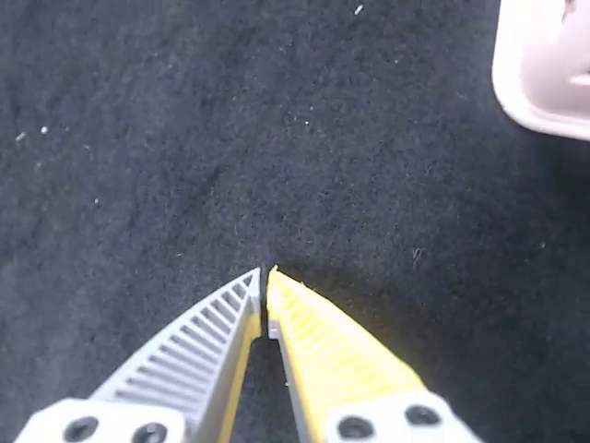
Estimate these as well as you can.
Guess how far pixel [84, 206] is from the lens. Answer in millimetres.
135 mm
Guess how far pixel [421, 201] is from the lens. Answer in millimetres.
138 mm
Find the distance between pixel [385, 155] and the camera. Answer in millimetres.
139 mm
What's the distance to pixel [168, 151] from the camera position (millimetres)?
137 mm
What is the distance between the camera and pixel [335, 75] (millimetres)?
140 mm
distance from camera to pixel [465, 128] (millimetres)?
140 mm
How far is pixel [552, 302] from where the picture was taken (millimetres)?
137 mm
